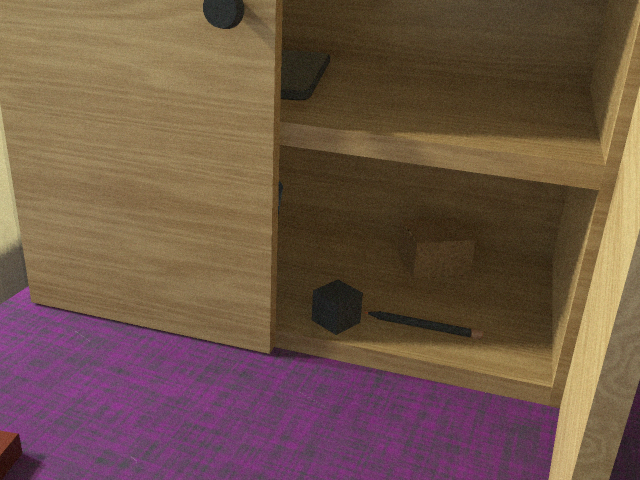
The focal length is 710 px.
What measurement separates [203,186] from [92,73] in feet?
0.39

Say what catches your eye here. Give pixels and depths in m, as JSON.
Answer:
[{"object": "cube", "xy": [337, 306], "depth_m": 0.598}, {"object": "pen", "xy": [427, 324], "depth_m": 0.621}]

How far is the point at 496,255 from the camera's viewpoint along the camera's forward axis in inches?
29.96

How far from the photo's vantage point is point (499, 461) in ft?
1.67

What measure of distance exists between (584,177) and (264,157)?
0.748ft

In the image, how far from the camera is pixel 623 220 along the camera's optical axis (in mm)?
333

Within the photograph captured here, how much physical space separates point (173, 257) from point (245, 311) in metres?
0.07

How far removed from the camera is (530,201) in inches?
29.13

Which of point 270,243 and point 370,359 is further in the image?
point 370,359

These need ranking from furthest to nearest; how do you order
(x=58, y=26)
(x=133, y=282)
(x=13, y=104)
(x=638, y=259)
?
1. (x=133, y=282)
2. (x=13, y=104)
3. (x=58, y=26)
4. (x=638, y=259)

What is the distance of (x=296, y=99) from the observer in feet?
1.92

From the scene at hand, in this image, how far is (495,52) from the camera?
2.258ft

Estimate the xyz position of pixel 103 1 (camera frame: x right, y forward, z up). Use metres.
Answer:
(-0.158, 0.515, 0.174)

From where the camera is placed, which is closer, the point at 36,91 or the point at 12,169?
the point at 36,91

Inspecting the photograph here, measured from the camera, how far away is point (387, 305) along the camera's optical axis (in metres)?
0.66

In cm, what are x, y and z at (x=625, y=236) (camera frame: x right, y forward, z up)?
(13.0, 30.2, 0.1)

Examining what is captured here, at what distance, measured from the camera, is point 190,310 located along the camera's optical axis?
61.2 cm

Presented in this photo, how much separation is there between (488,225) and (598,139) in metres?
0.24
